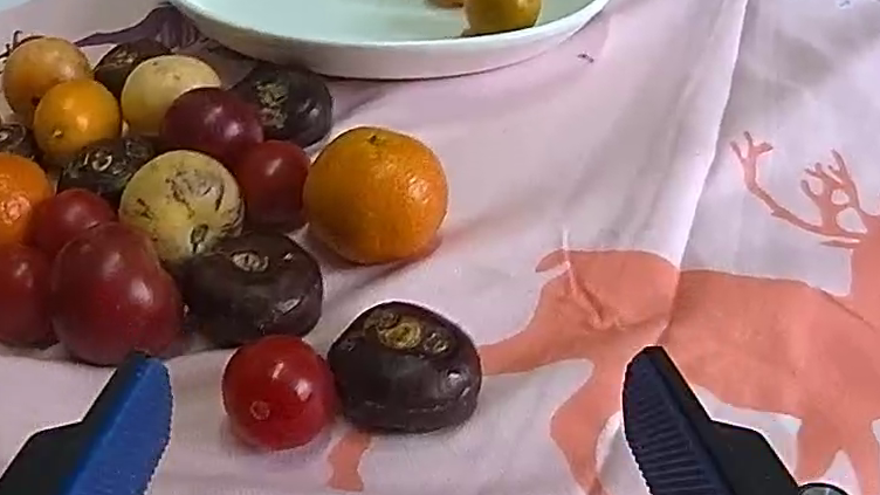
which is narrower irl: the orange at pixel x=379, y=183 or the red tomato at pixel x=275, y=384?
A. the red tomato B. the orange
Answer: A
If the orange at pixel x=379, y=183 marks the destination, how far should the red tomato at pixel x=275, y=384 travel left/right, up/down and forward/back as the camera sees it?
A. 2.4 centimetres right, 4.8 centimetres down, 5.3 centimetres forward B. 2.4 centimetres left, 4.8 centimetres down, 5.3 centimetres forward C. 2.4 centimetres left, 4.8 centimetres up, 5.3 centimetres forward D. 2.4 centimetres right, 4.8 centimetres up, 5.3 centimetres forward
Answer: D
